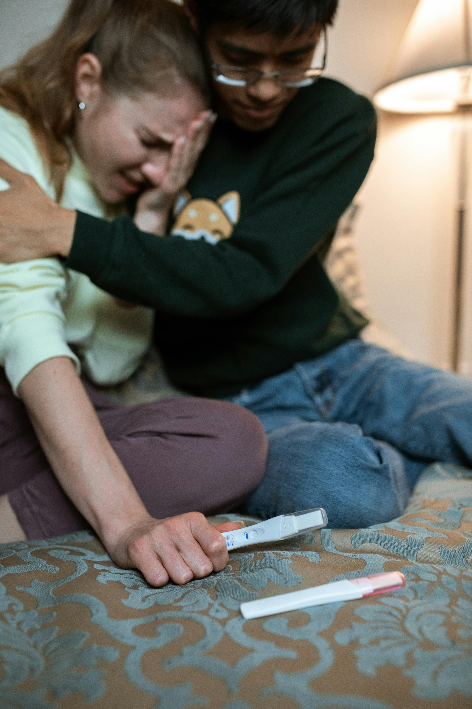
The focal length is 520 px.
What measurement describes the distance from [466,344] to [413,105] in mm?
869

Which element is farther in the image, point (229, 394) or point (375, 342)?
point (375, 342)

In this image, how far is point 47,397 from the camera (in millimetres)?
639

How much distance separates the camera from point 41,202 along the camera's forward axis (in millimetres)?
716

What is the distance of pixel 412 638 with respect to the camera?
38cm

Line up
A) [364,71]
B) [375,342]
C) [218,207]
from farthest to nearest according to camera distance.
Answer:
[364,71] → [375,342] → [218,207]

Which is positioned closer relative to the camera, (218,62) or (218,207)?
(218,62)

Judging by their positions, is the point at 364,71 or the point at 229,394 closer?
the point at 229,394

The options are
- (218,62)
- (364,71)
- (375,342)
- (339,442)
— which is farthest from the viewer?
(364,71)

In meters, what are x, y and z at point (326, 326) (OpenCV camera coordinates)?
(0.18, -0.06, 1.01)

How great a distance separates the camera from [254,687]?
333mm

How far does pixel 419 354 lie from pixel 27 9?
1.58 meters

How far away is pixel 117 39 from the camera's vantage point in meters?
0.83

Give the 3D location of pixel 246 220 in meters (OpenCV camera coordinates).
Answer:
(0.02, -0.22, 0.84)

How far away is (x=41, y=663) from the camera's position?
370mm

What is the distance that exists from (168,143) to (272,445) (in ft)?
1.71

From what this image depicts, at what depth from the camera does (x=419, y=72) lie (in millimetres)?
1408

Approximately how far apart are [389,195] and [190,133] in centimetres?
112

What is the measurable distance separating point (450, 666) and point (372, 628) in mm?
60

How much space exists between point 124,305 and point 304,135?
0.43 meters

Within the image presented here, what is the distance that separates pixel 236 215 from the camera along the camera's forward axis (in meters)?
0.94

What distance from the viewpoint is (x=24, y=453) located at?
2.41 ft

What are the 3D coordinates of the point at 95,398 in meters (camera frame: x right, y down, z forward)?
(-0.23, 0.07, 0.86)
